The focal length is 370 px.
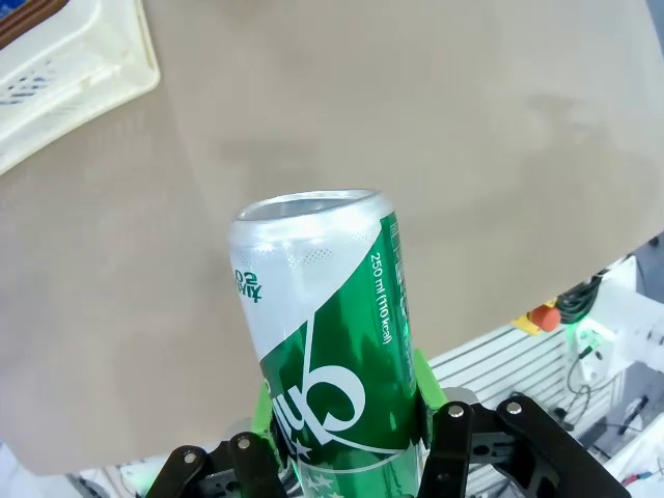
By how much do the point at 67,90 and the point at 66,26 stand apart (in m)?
0.078

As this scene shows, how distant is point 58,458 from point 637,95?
41.05 inches

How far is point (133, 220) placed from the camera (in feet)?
1.087

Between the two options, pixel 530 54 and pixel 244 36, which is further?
pixel 530 54

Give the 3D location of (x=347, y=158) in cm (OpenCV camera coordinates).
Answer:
(0.7, -11.1, 36.3)

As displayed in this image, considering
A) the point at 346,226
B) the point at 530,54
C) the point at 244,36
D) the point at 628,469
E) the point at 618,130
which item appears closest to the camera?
the point at 346,226

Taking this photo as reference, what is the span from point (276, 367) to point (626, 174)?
2.009ft

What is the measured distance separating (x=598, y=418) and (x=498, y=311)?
69.5cm

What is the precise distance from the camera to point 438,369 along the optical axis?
61.5cm

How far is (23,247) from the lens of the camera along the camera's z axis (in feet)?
1.003

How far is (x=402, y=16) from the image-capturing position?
33.8 cm

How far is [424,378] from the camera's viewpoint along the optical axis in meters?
0.121

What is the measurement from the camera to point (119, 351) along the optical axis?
0.356m

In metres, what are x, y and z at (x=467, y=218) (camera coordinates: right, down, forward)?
(0.145, -0.057, 0.408)

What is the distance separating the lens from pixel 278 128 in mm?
342

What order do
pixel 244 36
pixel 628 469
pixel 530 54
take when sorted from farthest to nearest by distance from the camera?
pixel 628 469 → pixel 530 54 → pixel 244 36

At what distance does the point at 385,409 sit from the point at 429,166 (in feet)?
1.075

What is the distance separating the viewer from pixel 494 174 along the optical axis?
0.404 m

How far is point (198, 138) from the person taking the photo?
1.075 ft

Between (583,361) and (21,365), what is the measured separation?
0.967 meters

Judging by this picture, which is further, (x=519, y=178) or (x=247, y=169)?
(x=519, y=178)

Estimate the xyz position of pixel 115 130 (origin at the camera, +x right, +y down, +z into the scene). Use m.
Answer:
(-0.220, -0.136, 0.305)

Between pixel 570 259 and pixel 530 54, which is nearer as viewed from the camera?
pixel 530 54
